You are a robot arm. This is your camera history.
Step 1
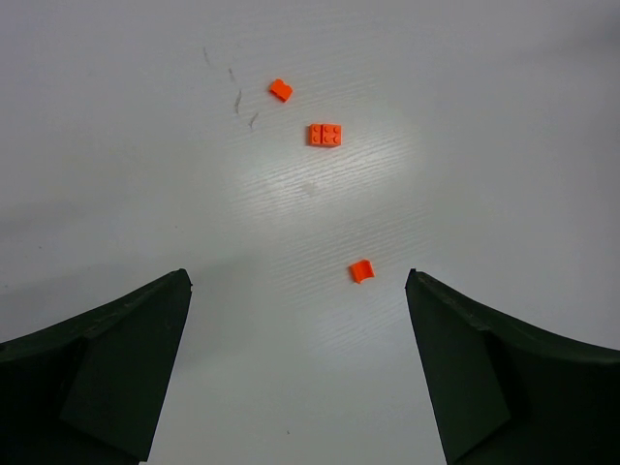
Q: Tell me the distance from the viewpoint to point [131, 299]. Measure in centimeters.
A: 11
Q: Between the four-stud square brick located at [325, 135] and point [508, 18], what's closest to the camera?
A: four-stud square brick located at [325, 135]
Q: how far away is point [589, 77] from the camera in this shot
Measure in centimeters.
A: 41
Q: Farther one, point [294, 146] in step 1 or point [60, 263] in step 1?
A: point [294, 146] in step 1
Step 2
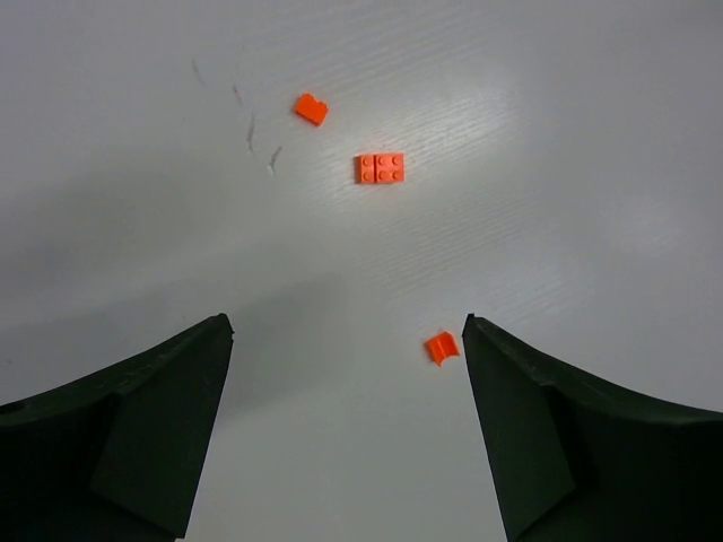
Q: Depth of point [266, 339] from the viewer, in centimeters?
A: 26
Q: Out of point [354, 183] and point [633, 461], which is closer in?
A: point [633, 461]
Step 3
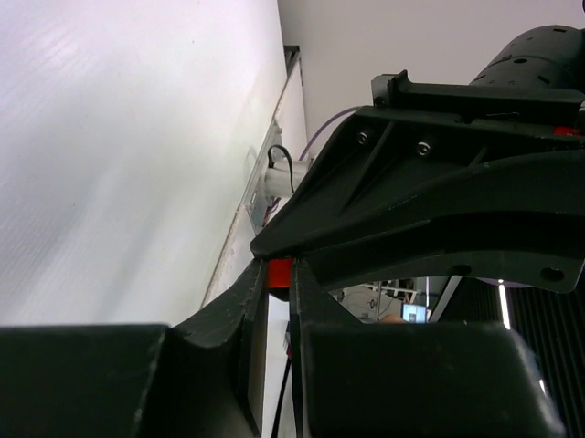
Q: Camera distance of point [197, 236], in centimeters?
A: 41
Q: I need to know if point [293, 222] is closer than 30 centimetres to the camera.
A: yes
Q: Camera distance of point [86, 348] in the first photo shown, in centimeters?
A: 8
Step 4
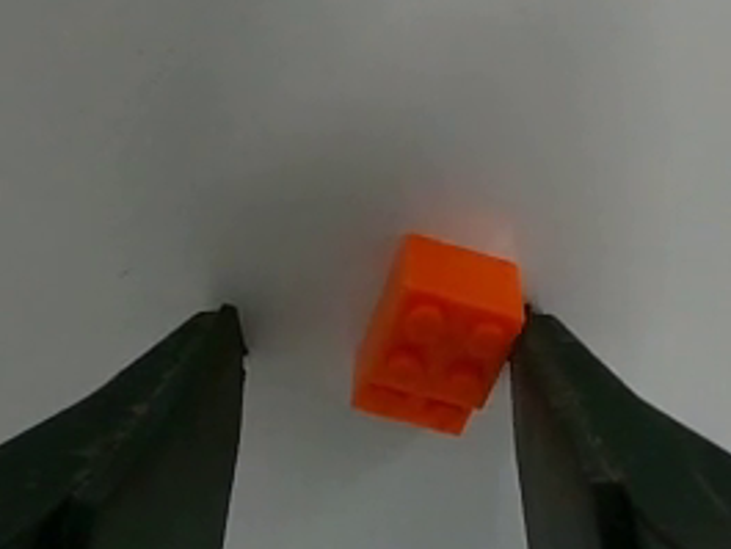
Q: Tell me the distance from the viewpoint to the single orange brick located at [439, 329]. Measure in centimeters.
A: 13
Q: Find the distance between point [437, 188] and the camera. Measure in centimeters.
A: 14
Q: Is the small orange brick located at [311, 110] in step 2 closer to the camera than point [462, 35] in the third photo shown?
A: yes
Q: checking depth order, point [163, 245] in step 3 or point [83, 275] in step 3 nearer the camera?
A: point [83, 275] in step 3
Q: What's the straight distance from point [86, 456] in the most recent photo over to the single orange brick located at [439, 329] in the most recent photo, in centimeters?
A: 5
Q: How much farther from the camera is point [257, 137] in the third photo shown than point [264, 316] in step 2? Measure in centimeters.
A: 32
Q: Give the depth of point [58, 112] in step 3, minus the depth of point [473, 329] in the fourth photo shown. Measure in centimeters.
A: 8
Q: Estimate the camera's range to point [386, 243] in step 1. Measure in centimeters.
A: 34
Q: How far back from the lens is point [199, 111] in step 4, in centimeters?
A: 13
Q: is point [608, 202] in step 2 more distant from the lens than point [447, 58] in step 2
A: yes
